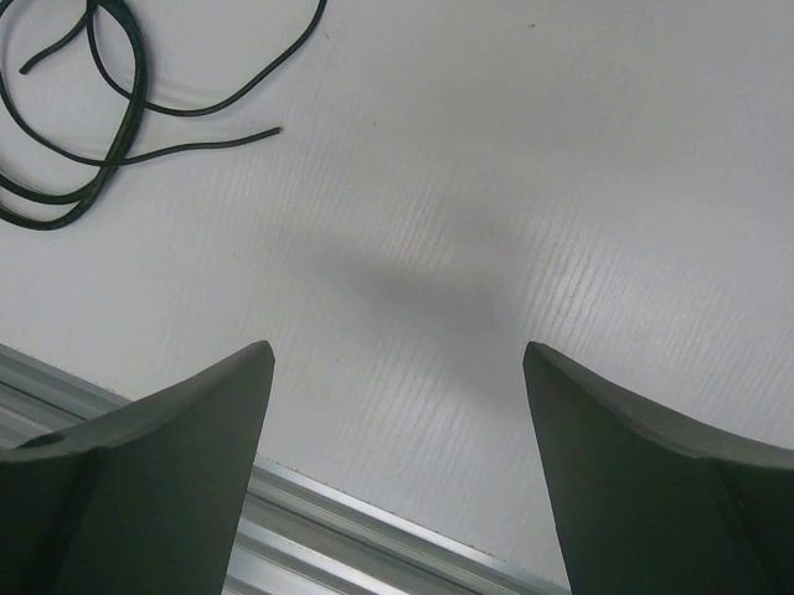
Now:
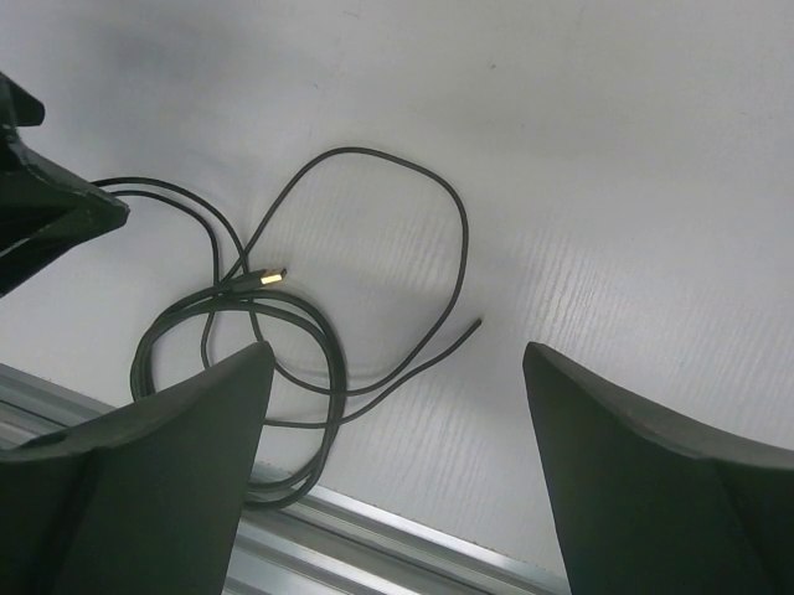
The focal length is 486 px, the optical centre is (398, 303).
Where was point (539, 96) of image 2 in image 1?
[580, 64]
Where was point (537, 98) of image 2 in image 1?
[578, 66]
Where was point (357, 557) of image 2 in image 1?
[346, 553]
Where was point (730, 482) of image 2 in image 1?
on the gripper
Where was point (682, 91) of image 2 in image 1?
[746, 68]
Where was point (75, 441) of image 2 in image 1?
on the gripper
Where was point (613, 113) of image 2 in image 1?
[663, 89]
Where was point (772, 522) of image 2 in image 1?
on the gripper
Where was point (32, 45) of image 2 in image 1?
out of view
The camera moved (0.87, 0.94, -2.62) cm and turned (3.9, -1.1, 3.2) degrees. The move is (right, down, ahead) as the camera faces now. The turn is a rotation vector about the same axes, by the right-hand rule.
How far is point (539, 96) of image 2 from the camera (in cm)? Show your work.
Match in image 1: (580, 64)
Lens distortion: small
Without the rotation = (580, 64) rotated by (-3.9, 1.1, -3.2) degrees = (572, 93)
Disparity in x = 572 − 539 = 33 px
Pixels from centre = 572 − 398 = 174 px
Depth = (focal length × move right − pixels from centre × move ahead) / disparity = (486 × 0.87 − 174 × (-2.62)) / 33 = (422.82 − (-455.88)) / 33 = 878.7 / 33 = 26.6 cm
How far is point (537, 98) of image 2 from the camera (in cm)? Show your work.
Match in image 1: (578, 66)
Lens distortion: small
Without the rotation = (578, 66) rotated by (-3.9, 1.1, -3.2) degrees = (571, 95)
Disparity in x = 571 − 537 = 34 px
Pixels from centre = 571 − 398 = 173 px
Depth = (focal length × move right − pixels from centre × move ahead) / disparity = (486 × 0.87 − 173 × (-2.62)) / 34 = (422.82 − (-453.26)) / 34 = 876.08 / 34 = 25.8 cm
